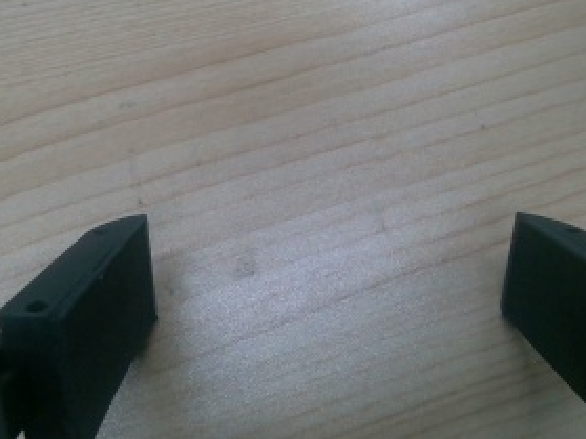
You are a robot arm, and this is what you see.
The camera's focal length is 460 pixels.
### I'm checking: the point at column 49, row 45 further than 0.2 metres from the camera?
No

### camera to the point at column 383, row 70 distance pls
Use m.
About 0.133 metres

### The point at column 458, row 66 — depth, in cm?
About 13.5 centimetres

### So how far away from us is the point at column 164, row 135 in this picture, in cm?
About 12.2 centimetres

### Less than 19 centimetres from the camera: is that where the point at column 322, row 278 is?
Yes

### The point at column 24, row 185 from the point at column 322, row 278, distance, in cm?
About 8.0 centimetres

